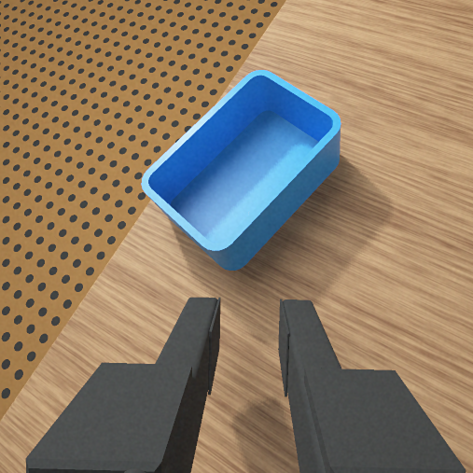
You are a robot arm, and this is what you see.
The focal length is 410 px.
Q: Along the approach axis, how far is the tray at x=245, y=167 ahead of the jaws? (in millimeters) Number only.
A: 63
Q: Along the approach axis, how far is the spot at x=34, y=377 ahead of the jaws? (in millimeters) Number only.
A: 29
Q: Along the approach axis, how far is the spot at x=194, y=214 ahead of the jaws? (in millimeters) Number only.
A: 55
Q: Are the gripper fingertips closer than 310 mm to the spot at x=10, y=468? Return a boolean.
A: True
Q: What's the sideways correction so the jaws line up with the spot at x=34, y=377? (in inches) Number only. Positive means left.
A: 4.2
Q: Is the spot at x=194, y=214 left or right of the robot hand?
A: left
